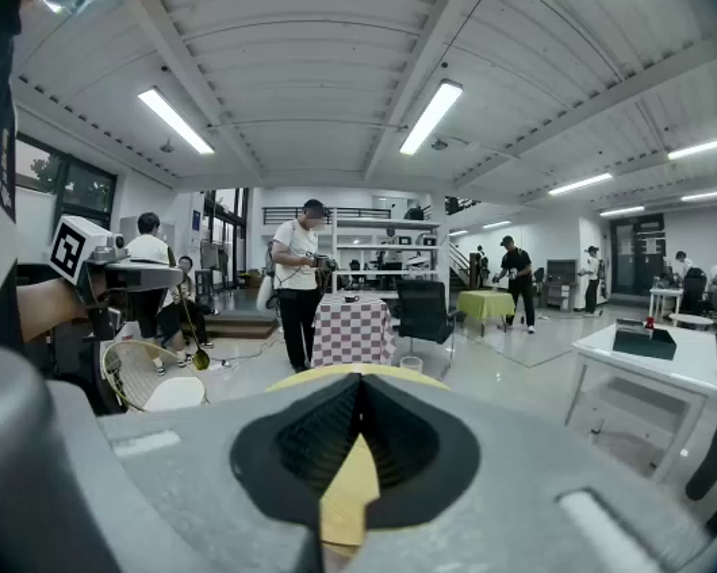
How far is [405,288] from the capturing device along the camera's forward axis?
77.74 inches

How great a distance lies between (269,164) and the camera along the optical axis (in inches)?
123.31

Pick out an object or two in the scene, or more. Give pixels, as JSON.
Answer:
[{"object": "table", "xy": [314, 375]}, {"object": "cup", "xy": [411, 366]}]

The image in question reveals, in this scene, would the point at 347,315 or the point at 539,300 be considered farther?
the point at 539,300

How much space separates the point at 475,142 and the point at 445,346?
2.826 metres

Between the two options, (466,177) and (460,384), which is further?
(466,177)

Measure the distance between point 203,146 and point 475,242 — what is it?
20.473 ft

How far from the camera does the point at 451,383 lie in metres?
1.845

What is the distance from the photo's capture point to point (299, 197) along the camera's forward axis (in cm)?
506.3

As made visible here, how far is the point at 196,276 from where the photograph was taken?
421.9 cm

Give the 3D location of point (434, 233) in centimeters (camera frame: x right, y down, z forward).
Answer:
(155.1, -107.1, 389.2)

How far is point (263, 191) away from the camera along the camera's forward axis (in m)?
4.976

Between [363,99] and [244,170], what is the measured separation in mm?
2780

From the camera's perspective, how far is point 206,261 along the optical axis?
461.5 cm

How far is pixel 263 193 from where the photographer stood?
4.995 m

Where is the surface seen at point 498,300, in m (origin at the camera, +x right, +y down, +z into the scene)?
(2.279, 0.255, 2.954)

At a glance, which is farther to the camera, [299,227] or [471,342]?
[471,342]

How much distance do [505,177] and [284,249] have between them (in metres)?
4.499
